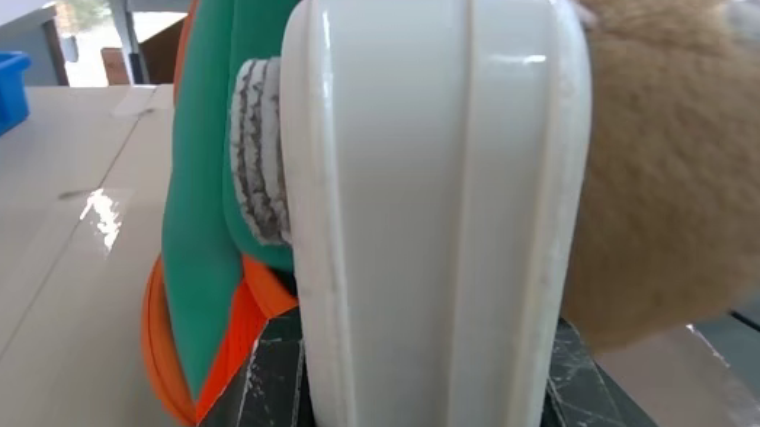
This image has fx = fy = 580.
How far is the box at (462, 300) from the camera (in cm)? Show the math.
Real span: about 2.6 cm
Edge pixels: (300, 300), (560, 300)
Span in pixels = 560 - 300 = 260 px
Depth = focal length * real span / span in pixels = 580 * 2.6 / 260 = 5.8 cm
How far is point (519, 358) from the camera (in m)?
0.057
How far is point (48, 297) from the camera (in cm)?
35.5
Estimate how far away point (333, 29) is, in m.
0.055
